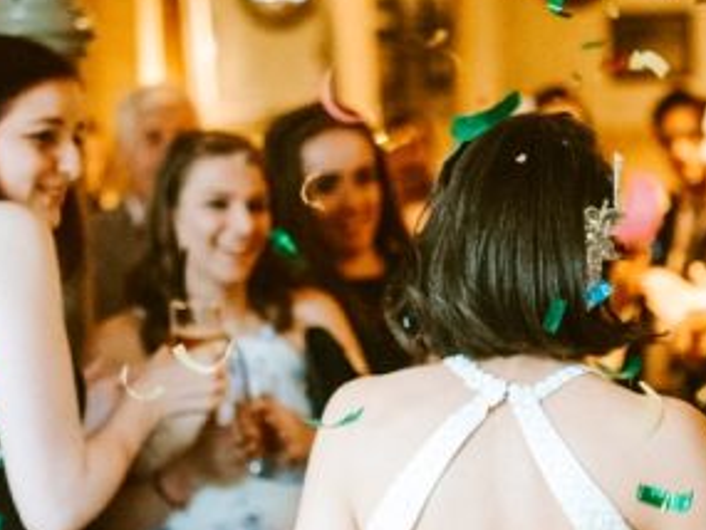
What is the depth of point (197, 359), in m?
3.029
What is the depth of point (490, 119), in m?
2.160
